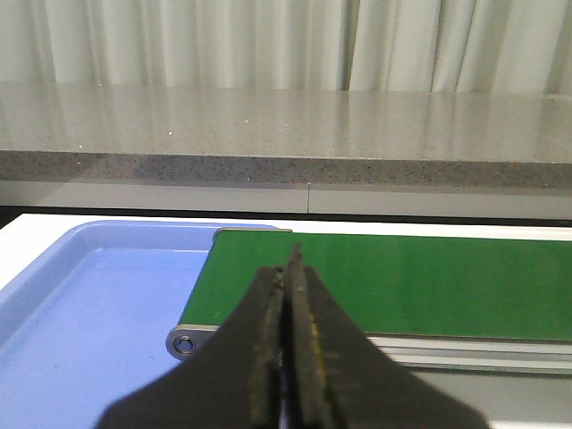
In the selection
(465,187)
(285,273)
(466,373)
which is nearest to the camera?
(285,273)

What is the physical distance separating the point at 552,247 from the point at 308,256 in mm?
234

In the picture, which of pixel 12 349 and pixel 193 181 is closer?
pixel 12 349

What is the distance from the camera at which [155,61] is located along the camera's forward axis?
1121 millimetres

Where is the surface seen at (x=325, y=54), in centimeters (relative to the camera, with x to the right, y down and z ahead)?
(9.8, -35.2, 110.1)

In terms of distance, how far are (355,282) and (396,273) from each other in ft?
0.13

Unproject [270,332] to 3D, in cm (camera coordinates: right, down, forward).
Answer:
(-0.3, 2.6, 8.3)

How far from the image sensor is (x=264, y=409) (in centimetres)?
6.2

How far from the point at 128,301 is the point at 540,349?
0.36 meters

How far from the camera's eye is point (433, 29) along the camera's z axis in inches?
41.66

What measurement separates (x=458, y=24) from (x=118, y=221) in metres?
0.92

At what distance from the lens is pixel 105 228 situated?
536 mm

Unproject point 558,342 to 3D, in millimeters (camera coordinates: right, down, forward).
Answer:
(184, 101, 300)

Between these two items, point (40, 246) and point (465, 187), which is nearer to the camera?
point (40, 246)

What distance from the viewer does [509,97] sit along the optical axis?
102.5 centimetres

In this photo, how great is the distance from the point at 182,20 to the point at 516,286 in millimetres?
978

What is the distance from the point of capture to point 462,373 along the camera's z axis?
323 millimetres

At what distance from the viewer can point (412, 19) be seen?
105.9 centimetres

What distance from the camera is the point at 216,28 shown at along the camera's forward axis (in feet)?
3.55

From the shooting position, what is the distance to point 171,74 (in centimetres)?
112.6

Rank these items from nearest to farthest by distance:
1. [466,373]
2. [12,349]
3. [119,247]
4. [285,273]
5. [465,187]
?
1. [285,273]
2. [466,373]
3. [12,349]
4. [119,247]
5. [465,187]

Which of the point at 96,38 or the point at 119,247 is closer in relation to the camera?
the point at 119,247

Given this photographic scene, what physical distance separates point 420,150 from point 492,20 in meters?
0.64
